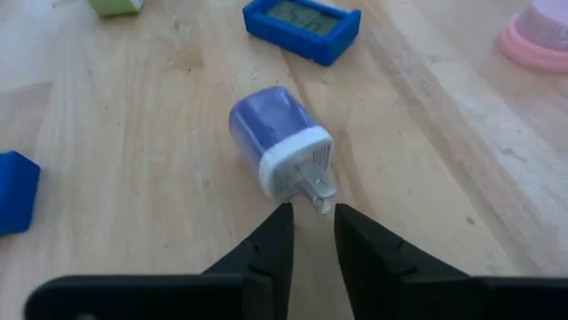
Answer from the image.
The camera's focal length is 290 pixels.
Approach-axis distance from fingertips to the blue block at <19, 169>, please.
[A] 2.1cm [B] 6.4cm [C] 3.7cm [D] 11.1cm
A
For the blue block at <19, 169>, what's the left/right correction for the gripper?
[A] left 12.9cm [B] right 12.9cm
A
